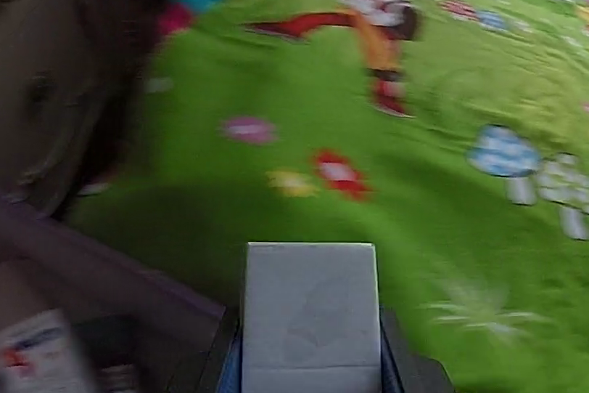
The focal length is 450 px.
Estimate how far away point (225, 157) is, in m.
0.205
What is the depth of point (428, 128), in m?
0.268
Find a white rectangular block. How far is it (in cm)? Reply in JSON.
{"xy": [308, 298], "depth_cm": 11.1}
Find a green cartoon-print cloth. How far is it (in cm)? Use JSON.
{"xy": [458, 85], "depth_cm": 30.1}
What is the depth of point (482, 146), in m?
0.266
